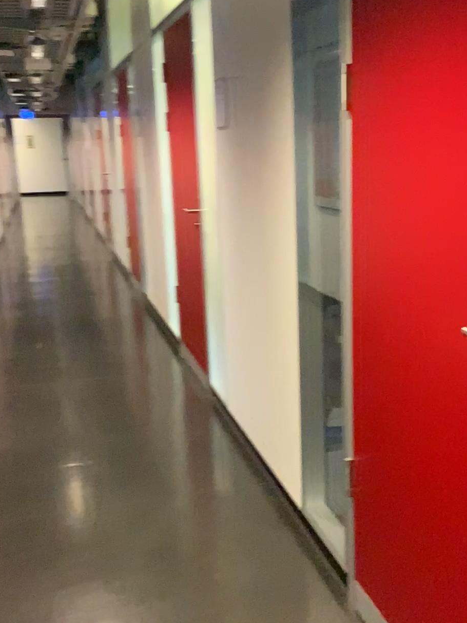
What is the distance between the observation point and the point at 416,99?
1820 millimetres

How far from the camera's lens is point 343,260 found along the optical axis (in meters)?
2.65

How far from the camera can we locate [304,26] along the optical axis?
270 centimetres

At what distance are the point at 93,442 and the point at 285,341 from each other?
1.45 metres

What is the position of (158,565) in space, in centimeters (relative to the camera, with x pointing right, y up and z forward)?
(-26, -88, 284)

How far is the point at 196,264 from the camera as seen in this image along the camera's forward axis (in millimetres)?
4569

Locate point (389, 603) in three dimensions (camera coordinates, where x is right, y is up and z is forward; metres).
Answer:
(0.43, -0.81, 2.24)

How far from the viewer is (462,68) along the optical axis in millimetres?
1615

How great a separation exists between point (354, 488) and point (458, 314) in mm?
887

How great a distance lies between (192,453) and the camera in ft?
12.5

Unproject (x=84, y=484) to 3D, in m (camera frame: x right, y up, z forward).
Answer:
(-0.64, -0.74, 3.53)

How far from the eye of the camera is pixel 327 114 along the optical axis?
104 inches

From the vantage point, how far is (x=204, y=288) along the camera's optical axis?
14.4 ft

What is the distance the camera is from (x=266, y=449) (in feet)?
11.3
